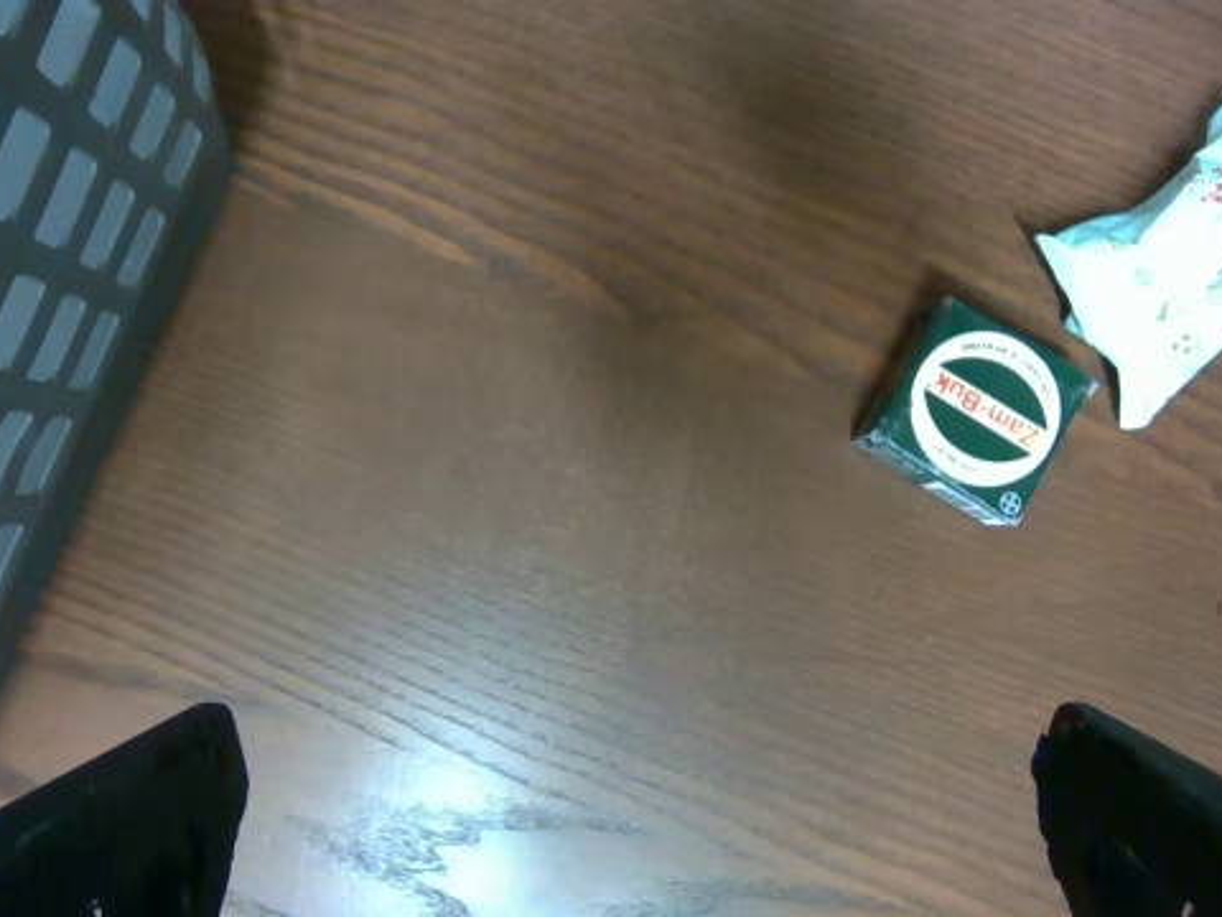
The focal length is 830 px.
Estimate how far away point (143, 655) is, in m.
0.302
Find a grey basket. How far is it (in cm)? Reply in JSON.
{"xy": [24, 154], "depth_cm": 19.6}
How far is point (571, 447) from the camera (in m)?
0.315
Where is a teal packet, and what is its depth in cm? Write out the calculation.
Pixel: (973, 416)
Opposite edges: (931, 489), (1023, 336)
Span in the image = √((1023 - 931)² + (489 - 336)²) = 179 px
True span ≈ 6.4 cm
Depth = focal length · true span / span in the image = 830 · 6.4 / 179 = 29.7 cm
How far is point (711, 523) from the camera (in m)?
0.315
